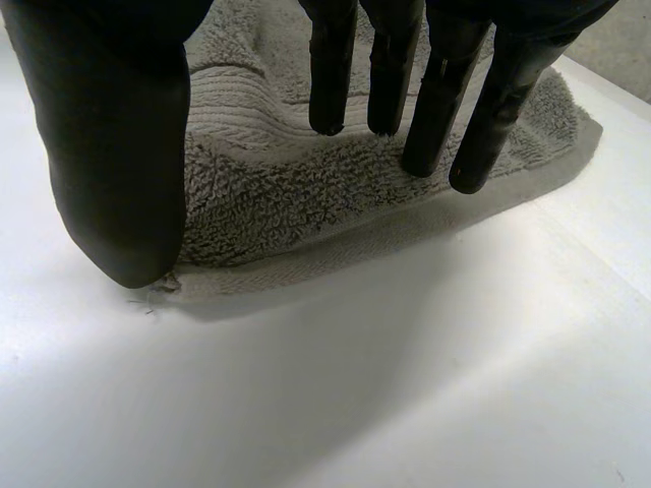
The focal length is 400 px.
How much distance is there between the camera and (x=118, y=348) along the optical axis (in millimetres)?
149

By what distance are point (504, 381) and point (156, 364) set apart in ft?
0.46

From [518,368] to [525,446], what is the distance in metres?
0.03

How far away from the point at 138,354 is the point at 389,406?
96mm

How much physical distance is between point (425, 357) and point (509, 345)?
0.134ft

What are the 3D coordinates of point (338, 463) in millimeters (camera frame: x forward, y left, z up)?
(138, -6, -77)

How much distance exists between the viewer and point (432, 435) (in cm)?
14.9

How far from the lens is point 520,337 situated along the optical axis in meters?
0.18

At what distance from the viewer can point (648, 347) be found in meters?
0.19

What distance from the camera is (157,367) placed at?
0.15 meters

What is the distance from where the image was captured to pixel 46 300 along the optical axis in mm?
156

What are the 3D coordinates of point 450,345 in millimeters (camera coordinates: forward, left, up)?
(172, -55, -45)

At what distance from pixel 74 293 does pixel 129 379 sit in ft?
0.15

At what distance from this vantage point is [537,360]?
0.17m

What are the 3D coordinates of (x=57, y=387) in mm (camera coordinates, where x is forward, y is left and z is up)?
(138, 92, -51)

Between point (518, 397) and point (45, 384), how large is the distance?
0.588 feet

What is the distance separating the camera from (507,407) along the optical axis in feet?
0.52

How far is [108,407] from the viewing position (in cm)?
13.7
